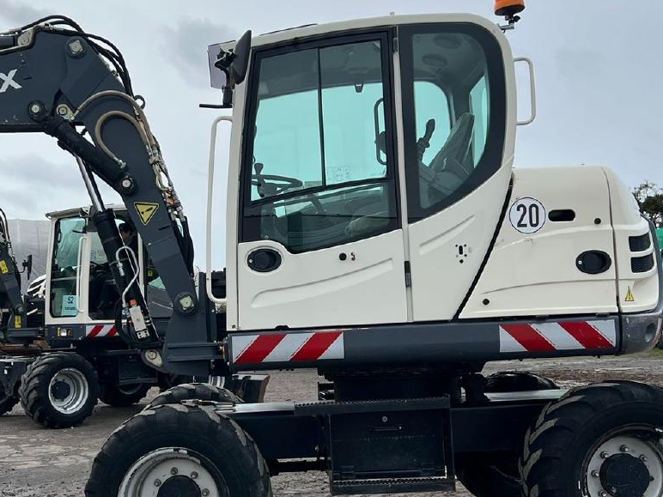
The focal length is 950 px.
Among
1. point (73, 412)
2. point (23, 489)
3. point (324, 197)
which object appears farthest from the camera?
point (73, 412)

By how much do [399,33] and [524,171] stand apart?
1.01 meters

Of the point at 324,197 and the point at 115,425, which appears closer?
the point at 324,197

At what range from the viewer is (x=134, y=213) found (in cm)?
629

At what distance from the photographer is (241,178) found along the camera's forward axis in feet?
17.1

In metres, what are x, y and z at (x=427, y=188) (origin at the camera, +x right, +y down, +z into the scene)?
(0.50, -0.32, 5.19)

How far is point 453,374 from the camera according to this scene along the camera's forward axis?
5722mm

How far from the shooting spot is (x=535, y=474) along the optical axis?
5133 mm

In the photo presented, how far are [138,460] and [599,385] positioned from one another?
251 centimetres

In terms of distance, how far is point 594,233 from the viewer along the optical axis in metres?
5.29

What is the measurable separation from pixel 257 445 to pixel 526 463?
1.47 m

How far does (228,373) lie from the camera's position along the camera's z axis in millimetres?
6611

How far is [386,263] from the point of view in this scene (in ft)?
16.9

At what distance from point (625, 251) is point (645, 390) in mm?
746

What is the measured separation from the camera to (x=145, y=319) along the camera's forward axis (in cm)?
887

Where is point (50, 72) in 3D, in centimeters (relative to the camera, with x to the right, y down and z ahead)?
(-190, -119, 627)

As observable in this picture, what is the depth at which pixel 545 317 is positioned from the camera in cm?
523

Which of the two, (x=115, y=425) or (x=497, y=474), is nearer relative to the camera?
(x=497, y=474)

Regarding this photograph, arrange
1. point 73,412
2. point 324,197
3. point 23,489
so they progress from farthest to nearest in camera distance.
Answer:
1. point 73,412
2. point 23,489
3. point 324,197

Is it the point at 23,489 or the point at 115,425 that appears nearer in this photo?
the point at 23,489

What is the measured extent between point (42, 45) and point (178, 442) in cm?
298

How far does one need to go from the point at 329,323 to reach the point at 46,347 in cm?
923

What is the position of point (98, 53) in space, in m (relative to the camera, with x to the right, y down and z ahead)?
(-1.58, -1.33, 6.35)
